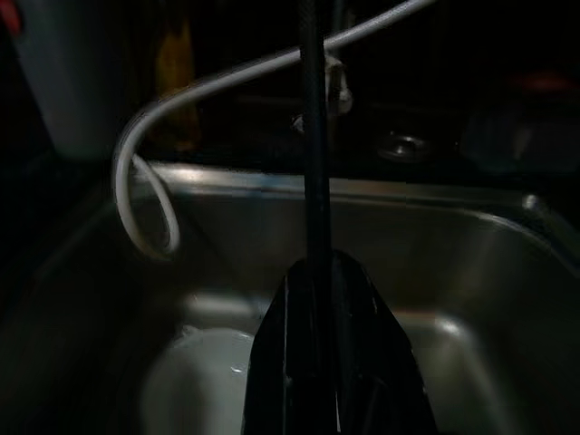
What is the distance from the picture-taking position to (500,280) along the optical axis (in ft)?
1.33

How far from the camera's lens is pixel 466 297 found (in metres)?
0.44

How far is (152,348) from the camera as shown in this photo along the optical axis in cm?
44.7

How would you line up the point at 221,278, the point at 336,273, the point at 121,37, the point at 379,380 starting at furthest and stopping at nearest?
the point at 221,278
the point at 121,37
the point at 336,273
the point at 379,380

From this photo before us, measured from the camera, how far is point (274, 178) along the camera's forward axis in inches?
17.08

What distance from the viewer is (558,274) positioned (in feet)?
1.15

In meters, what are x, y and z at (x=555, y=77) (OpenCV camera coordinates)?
(0.309, -0.152, 0.416)

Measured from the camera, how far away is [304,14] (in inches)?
4.03

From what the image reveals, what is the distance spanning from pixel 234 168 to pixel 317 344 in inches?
15.16

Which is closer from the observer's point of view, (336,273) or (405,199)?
(336,273)

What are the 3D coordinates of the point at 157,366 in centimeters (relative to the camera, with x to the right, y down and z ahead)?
(-15.5, 18.5, 42.2)

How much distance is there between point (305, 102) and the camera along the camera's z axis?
0.332 ft

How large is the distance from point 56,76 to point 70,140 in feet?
0.23

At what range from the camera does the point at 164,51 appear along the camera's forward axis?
41.9 cm

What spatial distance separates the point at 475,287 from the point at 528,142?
0.597 ft

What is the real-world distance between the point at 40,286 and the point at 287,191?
261 millimetres

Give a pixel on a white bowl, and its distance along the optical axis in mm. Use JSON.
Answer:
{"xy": [204, 385], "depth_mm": 414}

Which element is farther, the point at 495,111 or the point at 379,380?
the point at 495,111
